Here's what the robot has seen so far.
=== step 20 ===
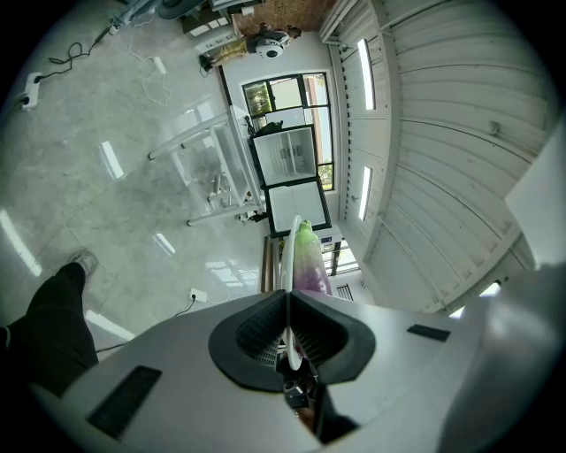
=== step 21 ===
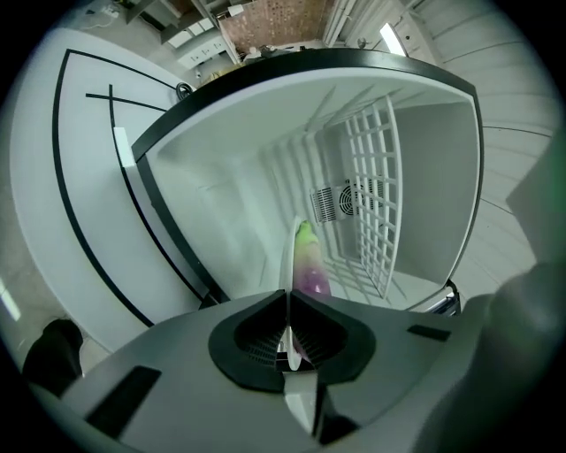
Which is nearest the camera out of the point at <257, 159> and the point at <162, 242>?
The point at <162, 242>.
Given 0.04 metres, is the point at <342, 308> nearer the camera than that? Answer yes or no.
No.
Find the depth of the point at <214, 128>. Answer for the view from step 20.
0.76 metres.
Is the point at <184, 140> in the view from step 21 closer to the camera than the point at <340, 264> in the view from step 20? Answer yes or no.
Yes.
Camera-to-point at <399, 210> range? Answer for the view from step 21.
0.15 metres.
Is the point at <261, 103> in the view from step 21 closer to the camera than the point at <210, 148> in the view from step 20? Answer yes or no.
Yes.
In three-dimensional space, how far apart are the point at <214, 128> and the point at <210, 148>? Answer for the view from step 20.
1.16 metres.
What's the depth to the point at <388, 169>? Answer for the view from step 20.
1.83 metres.
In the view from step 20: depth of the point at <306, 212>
0.99 metres.
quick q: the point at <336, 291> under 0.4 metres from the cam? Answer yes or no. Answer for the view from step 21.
Yes.
